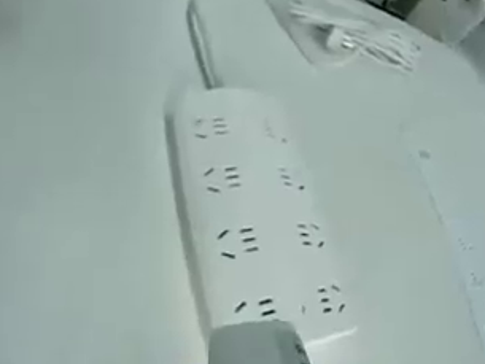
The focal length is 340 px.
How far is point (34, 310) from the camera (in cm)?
15.6
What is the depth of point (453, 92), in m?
0.573
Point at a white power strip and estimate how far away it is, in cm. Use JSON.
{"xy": [264, 264], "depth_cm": 19.6}
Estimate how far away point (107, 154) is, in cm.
21.8
